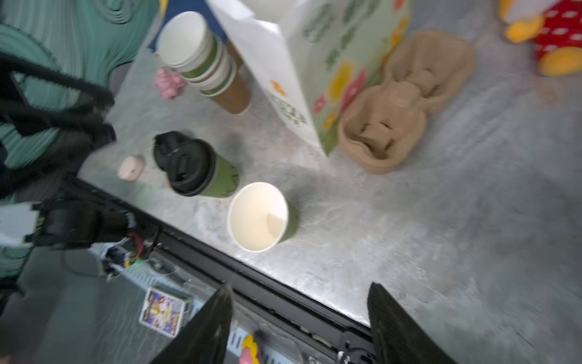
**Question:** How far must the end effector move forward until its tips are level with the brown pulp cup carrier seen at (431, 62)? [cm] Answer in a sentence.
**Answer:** Only counting the approach direction, the brown pulp cup carrier seen at (431, 62) is forward of the fingertip plane by 30.2 cm.

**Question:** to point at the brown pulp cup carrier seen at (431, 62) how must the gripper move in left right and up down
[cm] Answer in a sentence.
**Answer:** Depth aside, aligning with the brown pulp cup carrier seen at (431, 62) needs a move of 21.2 cm to the right and 9.6 cm up.

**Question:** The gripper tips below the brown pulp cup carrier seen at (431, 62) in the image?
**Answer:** Yes.

